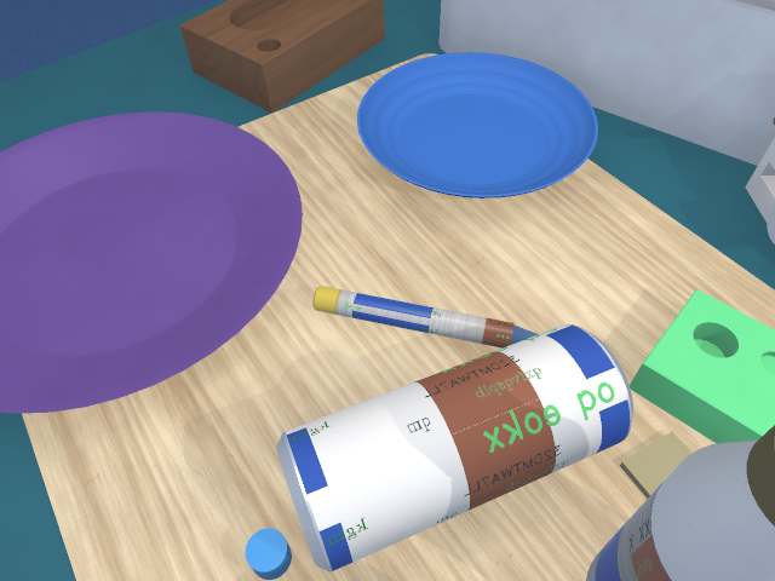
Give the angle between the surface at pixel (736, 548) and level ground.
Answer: 68°
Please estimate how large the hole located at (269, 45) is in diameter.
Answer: 1.6 centimetres
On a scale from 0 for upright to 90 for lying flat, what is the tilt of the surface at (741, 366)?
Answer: 90°
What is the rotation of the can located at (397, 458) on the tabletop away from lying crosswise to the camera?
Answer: 23°
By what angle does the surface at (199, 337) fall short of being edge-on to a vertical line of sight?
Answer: 68°
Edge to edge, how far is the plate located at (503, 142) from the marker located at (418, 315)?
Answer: 7.5 centimetres
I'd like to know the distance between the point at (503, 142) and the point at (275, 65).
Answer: 16.2 centimetres
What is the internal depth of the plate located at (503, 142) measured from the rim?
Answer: 1.6 centimetres
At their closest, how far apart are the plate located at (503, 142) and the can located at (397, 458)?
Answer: 10.2 centimetres
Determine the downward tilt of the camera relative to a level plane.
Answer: 51°
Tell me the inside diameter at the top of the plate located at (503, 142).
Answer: 15.1 centimetres
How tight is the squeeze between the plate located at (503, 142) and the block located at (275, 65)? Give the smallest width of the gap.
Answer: 5.4 centimetres
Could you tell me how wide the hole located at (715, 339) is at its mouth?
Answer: 1.9 centimetres
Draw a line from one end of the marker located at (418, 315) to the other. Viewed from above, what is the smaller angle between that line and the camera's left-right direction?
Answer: 15°
